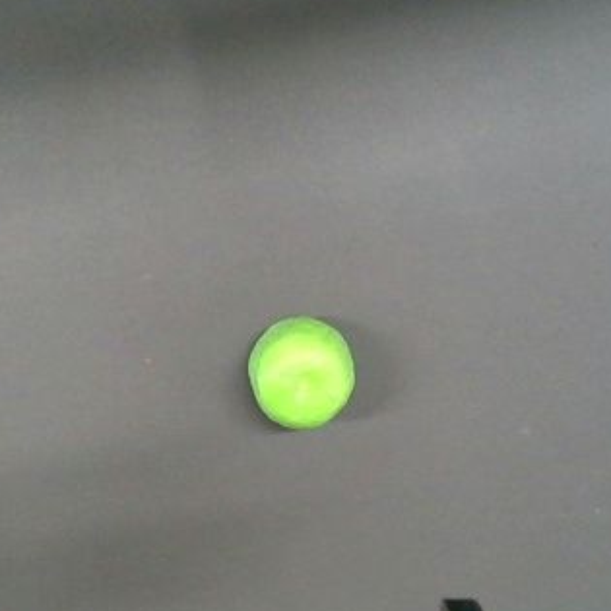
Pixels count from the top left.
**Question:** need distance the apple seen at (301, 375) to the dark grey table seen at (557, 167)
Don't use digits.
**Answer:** two hundred forty-two millimetres

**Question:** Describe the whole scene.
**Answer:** A bright green, roundish object sits alone on a plain dark grey surface. The surface is lit unevenly, with darker areas near the top and bottom. A small piece of something black pokes in at the bottom edge.

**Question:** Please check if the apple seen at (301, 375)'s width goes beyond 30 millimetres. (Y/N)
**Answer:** Y

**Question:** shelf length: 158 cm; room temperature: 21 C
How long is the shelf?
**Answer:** 158 cm

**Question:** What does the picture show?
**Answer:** A single round, bright green object resting on a plain grey surface, with a bit of something black at the bottom edge.

